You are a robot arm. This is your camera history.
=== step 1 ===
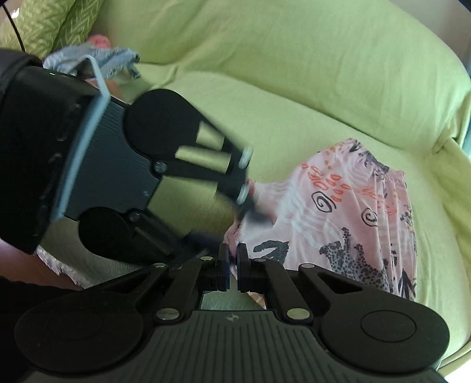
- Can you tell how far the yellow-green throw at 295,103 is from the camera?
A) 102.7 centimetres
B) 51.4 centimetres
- B)
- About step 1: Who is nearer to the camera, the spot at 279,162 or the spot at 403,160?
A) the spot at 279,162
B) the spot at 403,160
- A)
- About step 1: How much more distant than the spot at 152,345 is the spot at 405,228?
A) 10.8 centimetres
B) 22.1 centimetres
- B)
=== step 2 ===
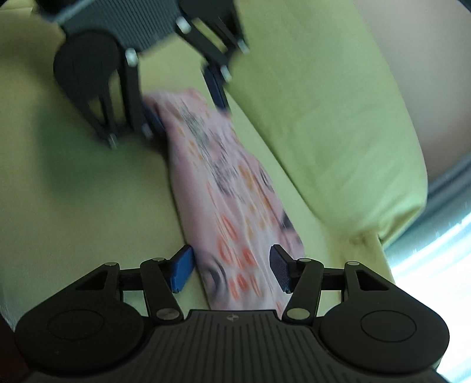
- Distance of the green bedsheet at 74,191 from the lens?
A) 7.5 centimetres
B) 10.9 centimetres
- B)
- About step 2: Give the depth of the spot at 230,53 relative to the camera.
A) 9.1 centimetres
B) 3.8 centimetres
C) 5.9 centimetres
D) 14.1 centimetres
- D)
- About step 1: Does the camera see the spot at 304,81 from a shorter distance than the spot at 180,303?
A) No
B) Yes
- A)
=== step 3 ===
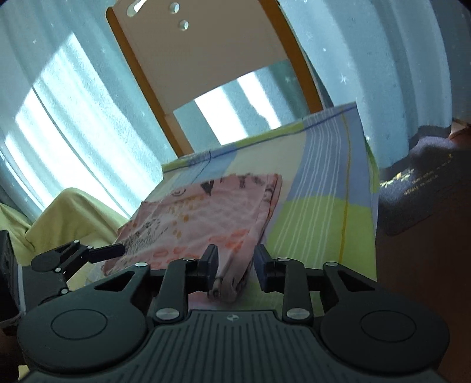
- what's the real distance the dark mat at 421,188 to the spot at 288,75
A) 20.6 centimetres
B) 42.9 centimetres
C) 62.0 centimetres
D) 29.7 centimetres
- C)
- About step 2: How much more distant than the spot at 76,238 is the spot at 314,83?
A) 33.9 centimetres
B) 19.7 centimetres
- A)
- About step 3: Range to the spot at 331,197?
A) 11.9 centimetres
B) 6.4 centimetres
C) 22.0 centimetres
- C)
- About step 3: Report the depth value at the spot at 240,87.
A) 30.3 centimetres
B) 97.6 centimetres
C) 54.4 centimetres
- C)
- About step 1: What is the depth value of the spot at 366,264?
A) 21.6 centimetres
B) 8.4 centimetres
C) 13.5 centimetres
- A)
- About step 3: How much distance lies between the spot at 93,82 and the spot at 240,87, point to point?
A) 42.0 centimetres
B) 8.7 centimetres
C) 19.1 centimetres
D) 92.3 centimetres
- A)
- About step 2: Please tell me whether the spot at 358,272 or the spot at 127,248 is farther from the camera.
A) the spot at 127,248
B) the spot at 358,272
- A)
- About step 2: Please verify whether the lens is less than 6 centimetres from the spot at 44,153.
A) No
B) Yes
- A)
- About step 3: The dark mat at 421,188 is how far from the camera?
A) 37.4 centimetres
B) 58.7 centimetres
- B)
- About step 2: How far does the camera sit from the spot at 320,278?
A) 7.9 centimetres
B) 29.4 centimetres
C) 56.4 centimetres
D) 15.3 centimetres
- A)
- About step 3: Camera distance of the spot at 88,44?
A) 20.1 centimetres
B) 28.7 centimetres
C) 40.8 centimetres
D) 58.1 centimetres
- C)
